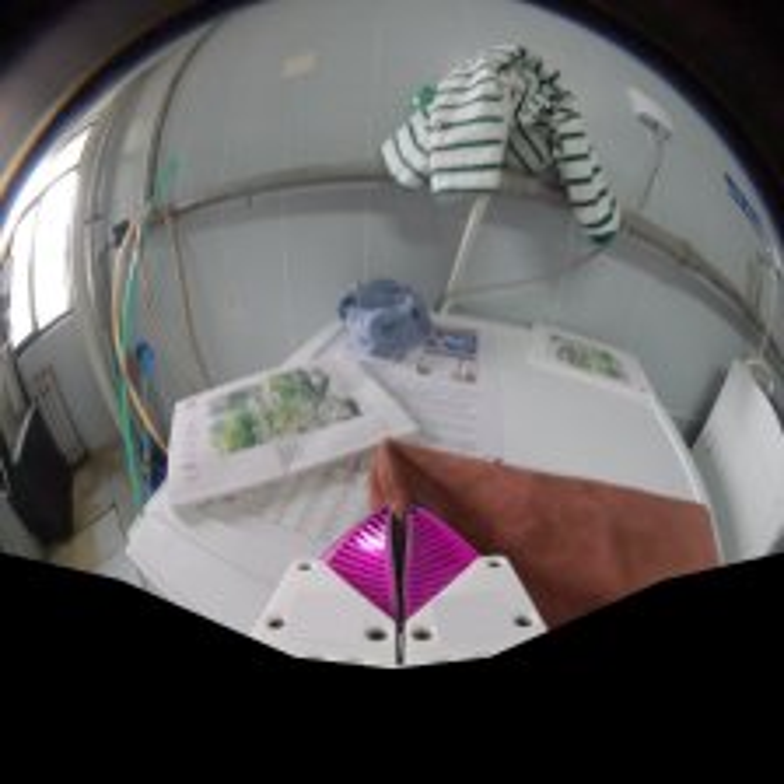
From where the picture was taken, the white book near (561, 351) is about 45.5 centimetres away.
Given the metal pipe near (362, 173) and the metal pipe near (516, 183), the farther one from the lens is the metal pipe near (362, 173).
